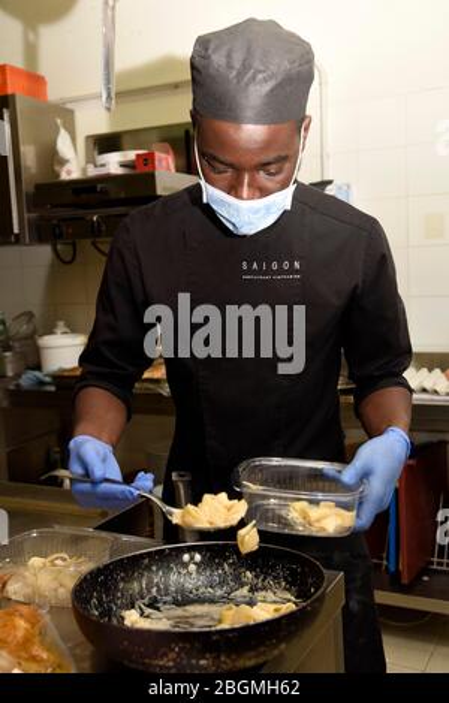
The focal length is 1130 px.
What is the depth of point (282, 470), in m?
1.711
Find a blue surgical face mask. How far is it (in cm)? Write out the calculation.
Pixel: (249, 208)
Opposite edges: (202, 201), (292, 196)
Span in the image = √((292 − 202)² + (201 − 196)²) = 90 px
Actual span ≈ 14.1 cm
Depth = focal length × actual span / span in the image = 1130 × 14.1 / 90 = 177.0 cm
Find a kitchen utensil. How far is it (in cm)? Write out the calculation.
Pixel: (189, 590)
Opposite edges: (75, 616), (324, 590)
Span in the image = √((324 − 75)² + (616 − 590)²) = 250 px
Actual span ≈ 30.7 cm
Depth = focal length × actual span / span in the image = 1130 × 30.7 / 250 = 138.8 cm
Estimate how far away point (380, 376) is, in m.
1.832
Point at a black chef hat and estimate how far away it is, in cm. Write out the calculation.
Pixel: (252, 74)
Opposite edges: (192, 75), (312, 72)
Span in the image = √((312 − 192)² + (75 − 72)²) = 120 px
Actual span ≈ 18.4 cm
Depth = focal length × actual span / span in the image = 1130 × 18.4 / 120 = 173.3 cm
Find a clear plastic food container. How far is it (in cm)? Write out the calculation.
Pixel: (298, 495)
Opposite edges: (234, 480), (355, 510)
Span in the image = √((355 − 234)² + (510 − 480)²) = 125 px
Actual span ≈ 17.7 cm
Depth = focal length × actual span / span in the image = 1130 × 17.7 / 125 = 160.0 cm
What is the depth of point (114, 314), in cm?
187.6
